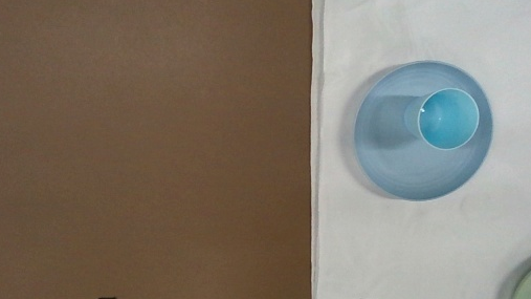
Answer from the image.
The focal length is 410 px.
> Dragging the plate at (386, 146) to the right in the image: away from the centre or toward the centre? Answer in JSON.
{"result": "away from the centre"}
> Would the claim that the cup at (446, 119) is smaller than the plate at (386, 146) be incorrect for the real objects? Answer in JSON.
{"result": "no"}
> Suppose the length of the plate at (386, 146) minus the length of the cup at (446, 119) came out below zero. Must something have gone wrong? Answer in JSON.
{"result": "yes"}
